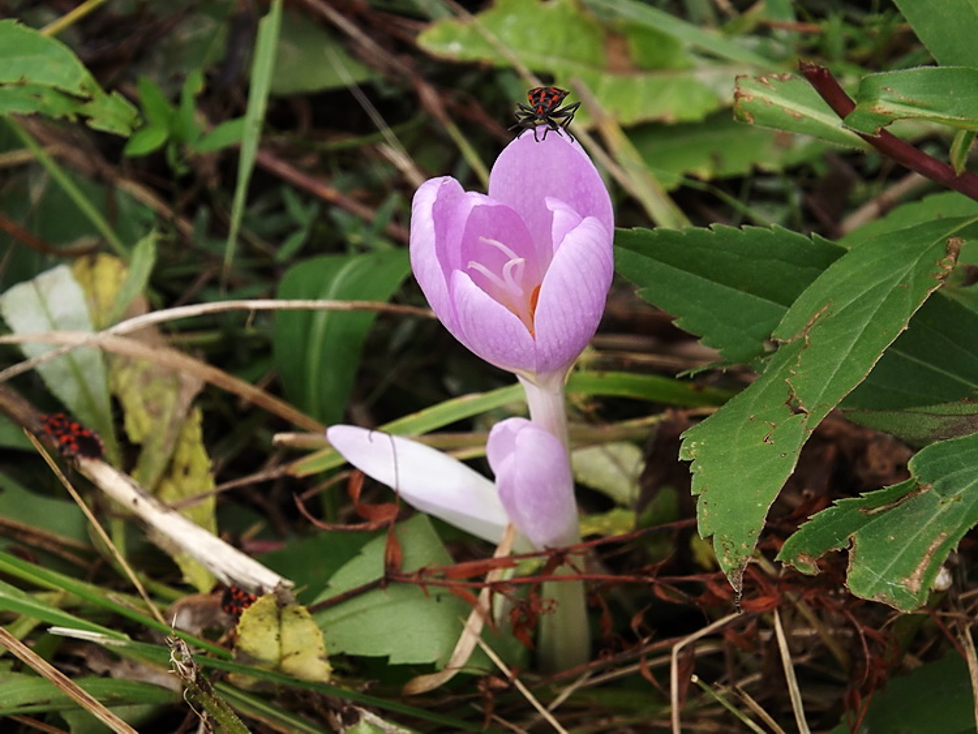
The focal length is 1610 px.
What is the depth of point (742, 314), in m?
0.281
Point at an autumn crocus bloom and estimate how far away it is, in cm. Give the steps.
Location: (518, 256)
Endpoints: (510, 370), (528, 136)
Apparent size = sqrt((528 - 510)^2 + (370 - 136)^2) = 235 px
True size ≈ 3.8 cm
Depth = focal length * true size / apparent size = 1610 * 3.8 / 235 = 26.0 cm
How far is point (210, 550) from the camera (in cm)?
31.0
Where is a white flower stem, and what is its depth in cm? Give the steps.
Location: (563, 592)
Endpoints: (548, 376), (566, 668)
Apparent size = sqrt((566 - 548)^2 + (668 - 376)^2) = 293 px
True size ≈ 5.6 cm
Depth = focal length * true size / apparent size = 1610 * 5.6 / 293 = 30.8 cm
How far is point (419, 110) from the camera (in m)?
0.422
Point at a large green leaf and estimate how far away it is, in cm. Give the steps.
Location: (723, 280)
Endpoints: (618, 270), (806, 286)
Apparent size = sqrt((806 - 618)^2 + (286 - 270)^2) = 189 px
True size ≈ 3.3 cm
Depth = focal length * true size / apparent size = 1610 * 3.3 / 189 = 28.1 cm
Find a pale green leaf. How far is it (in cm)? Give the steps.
Location: (330, 333)
Endpoints: (297, 407), (360, 254)
Apparent size = sqrt((360 - 297)^2 + (407 - 254)^2) = 165 px
True size ≈ 3.7 cm
Depth = focal length * true size / apparent size = 1610 * 3.7 / 165 = 36.1 cm
